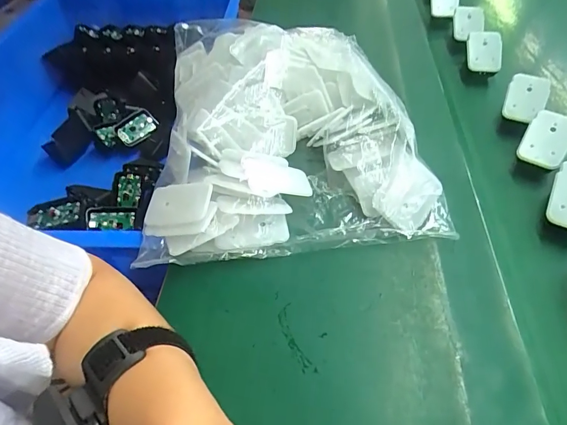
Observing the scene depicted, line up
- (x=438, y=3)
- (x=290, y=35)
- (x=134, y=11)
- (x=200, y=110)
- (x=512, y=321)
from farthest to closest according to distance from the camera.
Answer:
(x=134, y=11)
(x=438, y=3)
(x=290, y=35)
(x=200, y=110)
(x=512, y=321)

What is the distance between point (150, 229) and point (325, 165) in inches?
7.32

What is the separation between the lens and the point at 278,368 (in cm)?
30.2

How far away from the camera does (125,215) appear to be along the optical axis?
1.749 feet

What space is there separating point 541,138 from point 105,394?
444 mm

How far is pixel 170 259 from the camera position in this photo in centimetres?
34.8

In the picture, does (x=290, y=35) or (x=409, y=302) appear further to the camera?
(x=290, y=35)

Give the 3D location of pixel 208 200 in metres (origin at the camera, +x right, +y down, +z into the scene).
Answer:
(-0.069, -0.011, 0.365)

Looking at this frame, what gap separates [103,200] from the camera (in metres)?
0.55

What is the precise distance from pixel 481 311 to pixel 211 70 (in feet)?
1.23

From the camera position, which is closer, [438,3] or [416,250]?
[416,250]

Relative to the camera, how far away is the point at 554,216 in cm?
34.8

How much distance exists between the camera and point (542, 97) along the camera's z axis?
43.7cm

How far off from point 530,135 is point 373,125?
160 mm

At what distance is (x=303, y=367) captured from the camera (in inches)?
11.86

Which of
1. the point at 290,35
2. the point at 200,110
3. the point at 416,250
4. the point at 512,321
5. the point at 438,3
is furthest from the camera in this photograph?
the point at 438,3

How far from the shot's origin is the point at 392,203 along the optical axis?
0.36 meters

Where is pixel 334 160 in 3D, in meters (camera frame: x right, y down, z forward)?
(0.054, -0.055, 0.416)

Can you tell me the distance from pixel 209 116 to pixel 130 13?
49.6 cm

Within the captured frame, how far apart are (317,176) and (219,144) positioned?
106mm

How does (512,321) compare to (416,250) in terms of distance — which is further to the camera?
(416,250)

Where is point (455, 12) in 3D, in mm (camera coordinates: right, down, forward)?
(234, -273, 536)

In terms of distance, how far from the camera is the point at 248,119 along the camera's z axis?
0.41 meters
